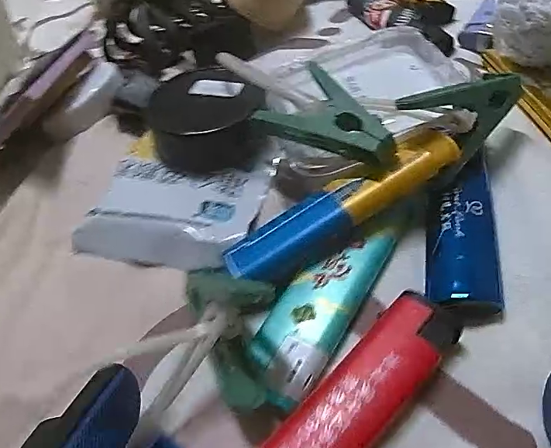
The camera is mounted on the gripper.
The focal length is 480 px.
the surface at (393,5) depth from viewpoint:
9.3 inches
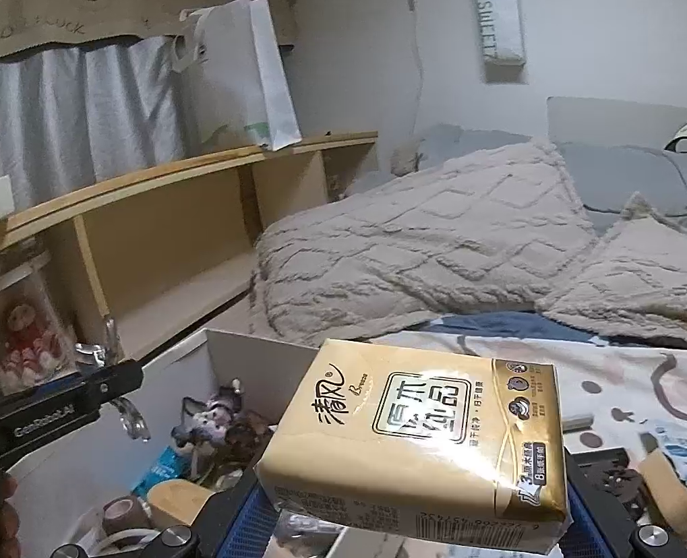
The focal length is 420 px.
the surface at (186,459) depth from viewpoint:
12.7 inches
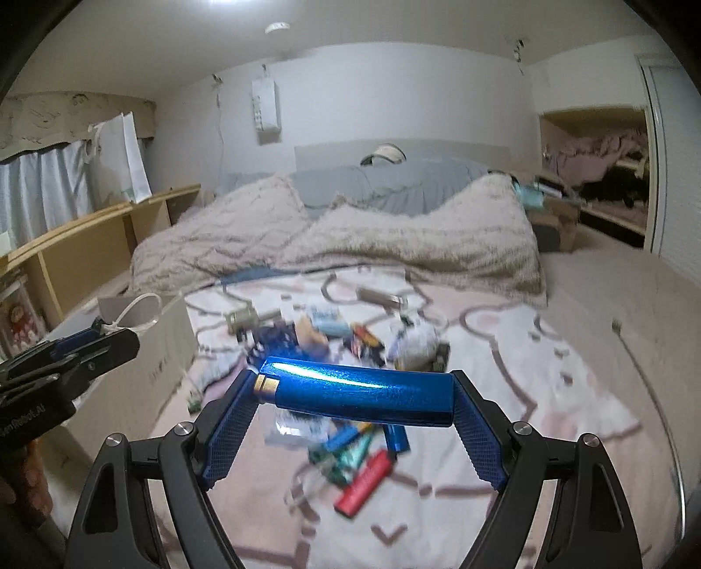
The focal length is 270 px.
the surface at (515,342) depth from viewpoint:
13.7 inches
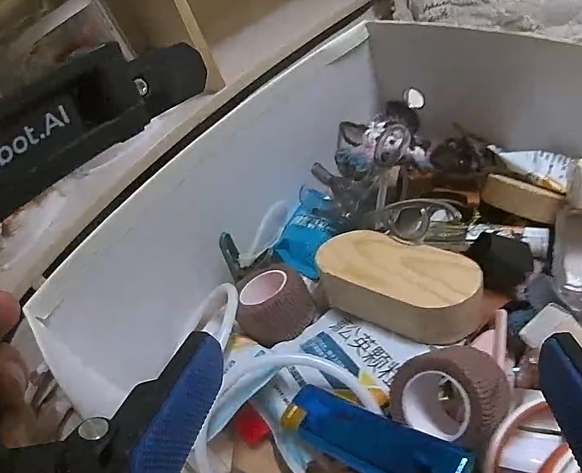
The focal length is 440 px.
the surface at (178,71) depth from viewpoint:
5.0 inches
